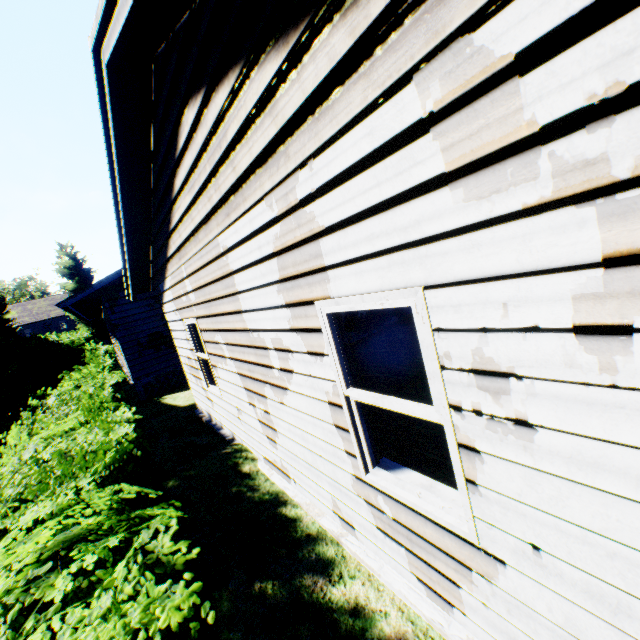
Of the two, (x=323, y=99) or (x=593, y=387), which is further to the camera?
(x=323, y=99)

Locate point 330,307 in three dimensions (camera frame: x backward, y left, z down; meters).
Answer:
(-2.40, -0.08, -0.09)

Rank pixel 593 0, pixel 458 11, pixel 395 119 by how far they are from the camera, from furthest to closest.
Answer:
pixel 395 119 → pixel 458 11 → pixel 593 0

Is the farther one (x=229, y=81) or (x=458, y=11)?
(x=229, y=81)

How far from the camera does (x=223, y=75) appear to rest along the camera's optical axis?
263 cm

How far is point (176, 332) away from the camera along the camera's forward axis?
7.89 metres

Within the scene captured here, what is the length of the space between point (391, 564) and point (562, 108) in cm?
339

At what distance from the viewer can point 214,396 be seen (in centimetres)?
662

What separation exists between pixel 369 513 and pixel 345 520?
1.96 ft

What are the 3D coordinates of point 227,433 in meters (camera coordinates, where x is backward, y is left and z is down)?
(-6.62, 1.91, 2.35)

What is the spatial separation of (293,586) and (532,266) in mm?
3309

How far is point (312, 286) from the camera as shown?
8.27ft

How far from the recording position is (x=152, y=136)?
466 cm

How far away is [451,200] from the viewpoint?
56.4 inches

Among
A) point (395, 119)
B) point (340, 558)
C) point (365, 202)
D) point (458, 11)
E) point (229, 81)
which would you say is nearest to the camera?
point (458, 11)

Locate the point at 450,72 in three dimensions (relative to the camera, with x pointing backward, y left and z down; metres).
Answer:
(-1.28, -0.52, -0.99)

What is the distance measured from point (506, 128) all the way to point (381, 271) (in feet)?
2.91

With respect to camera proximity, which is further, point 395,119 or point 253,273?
point 253,273

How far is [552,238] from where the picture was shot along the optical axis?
1.18 metres

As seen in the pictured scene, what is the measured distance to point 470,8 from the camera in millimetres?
1164

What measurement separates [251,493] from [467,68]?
190 inches

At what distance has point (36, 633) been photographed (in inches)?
60.9

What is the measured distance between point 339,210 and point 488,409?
1.41 m
